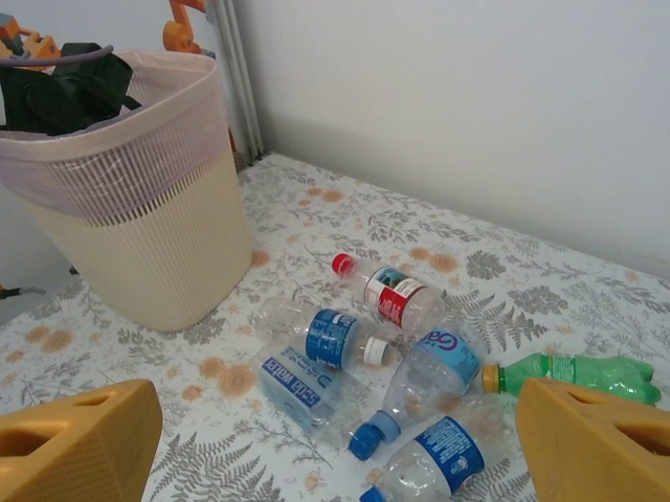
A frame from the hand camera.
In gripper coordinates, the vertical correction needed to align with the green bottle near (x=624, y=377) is 8.6 inches down.
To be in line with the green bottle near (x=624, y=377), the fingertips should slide 11.1 inches to the right.
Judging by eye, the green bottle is 15.8 inches from the camera.
